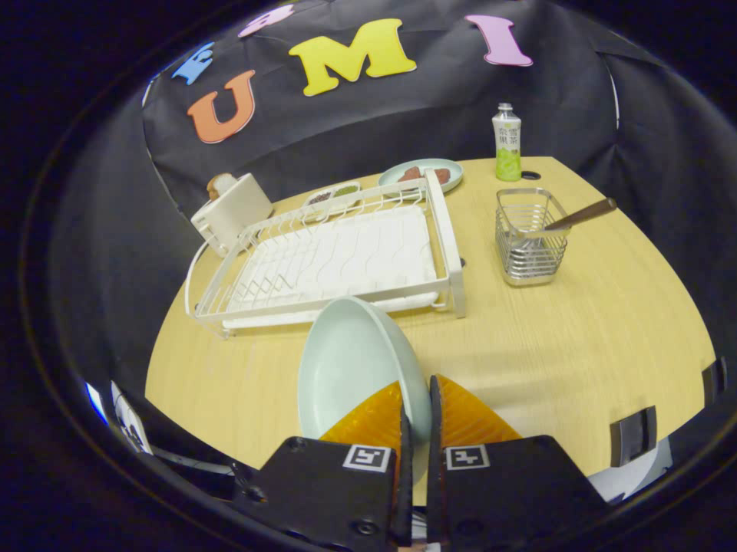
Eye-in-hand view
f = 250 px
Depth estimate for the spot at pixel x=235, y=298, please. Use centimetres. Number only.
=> 44.6
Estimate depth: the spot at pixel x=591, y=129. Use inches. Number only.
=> 16.2
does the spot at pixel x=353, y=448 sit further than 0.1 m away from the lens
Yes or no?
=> No.
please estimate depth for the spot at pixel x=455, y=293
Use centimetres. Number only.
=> 24.0
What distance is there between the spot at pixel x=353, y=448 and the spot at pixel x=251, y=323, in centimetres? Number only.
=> 34.7
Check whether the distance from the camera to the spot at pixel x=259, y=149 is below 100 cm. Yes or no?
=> Yes.
